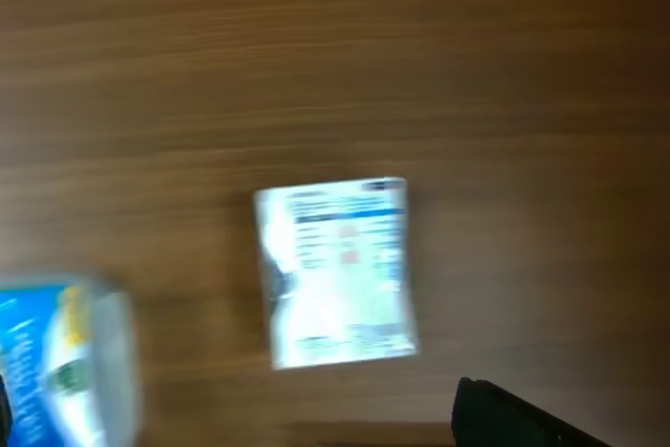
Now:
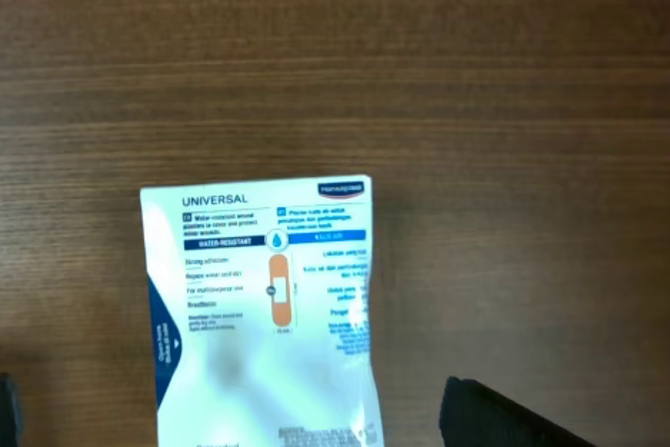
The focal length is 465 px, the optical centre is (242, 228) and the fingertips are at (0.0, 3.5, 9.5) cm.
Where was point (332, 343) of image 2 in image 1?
[380, 274]
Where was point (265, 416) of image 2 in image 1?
[339, 318]
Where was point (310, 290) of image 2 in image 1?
[364, 244]
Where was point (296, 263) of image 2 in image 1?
[357, 229]
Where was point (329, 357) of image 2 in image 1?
[378, 283]
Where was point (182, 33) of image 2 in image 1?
[275, 91]
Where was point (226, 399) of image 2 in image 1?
[317, 308]
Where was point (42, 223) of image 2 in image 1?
[187, 213]
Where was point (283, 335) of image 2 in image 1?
[351, 270]
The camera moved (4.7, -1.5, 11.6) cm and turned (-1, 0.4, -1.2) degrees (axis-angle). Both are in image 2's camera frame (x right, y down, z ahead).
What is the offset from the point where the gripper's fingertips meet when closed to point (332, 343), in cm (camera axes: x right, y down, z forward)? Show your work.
Same point in image 1: (380, 274)
Lens distortion: small
Corrected for the turn = (380, 274) rotated by (1, -0.4, 1.2) degrees = (375, 269)
Disparity in y = 269 - 343 = -74 px
Pixels from centre = 269 - 228 = 41 px
Depth = (focal length * move down - pixels from centre * move ahead) / disparity = (465 * (-1.5) - 41 * 11.6) / (-74) = (-697.5 - 475.6) / (-74) = -1173.1 / (-74) = 15.9 cm
Right of the camera = (x - centre x) * depth / focal length = (332 - 242) * 15.9 / 465 = 3.1 cm
Down from the camera = (y - centre y) * depth / focal length = (343 - 228) * 15.9 / 465 = 3.9 cm
From the fingertips = (right, down, depth) - fingertips = (3.1, 3.9, 15.9) - (0.0, 3.5, 9.5) = (3.1, 0.4, 6.4) cm
Between the fingers? no
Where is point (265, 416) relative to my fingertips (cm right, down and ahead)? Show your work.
Same point in image 1: (339, 318)
Lens distortion: small
Corrected for the turn = (339, 318) rotated by (1, -0.4, 1.2) degrees = (333, 311)
Disparity in y = 311 - 416 = -105 px
Pixels from centre = 311 - 228 = 83 px
Depth = (focal length * move down - pixels from centre * move ahead) / disparity = (465 * (-1.5) - 83 * 11.6) / (-105) = (-697.5 - 962.8) / (-105) = -1660.3 / (-105) = 15.8 cm
Right of the camera = (x - centre x) * depth / focal length = (265 - 242) * 15.8 / 465 = 0.8 cm
Down from the camera = (y - centre y) * depth / focal length = (416 - 228) * 15.8 / 465 = 6.4 cm
From the fingertips = (right, down, depth) - fingertips = (0.8, 6.4, 15.8) - (0.0, 3.5, 9.5) = (0.8, 2.9, 6.3) cm
Between the fingers? no
